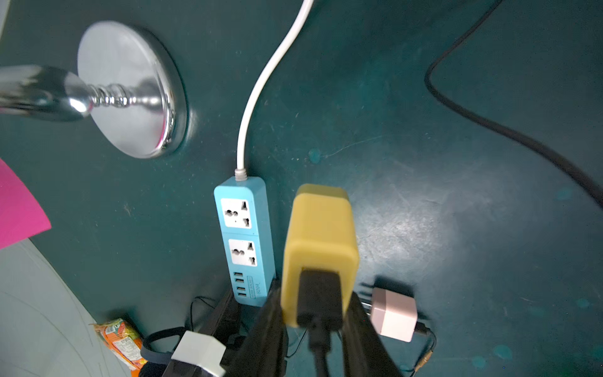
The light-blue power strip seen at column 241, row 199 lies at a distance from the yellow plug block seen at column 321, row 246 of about 0.18 m.
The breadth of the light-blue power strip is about 0.06 m.
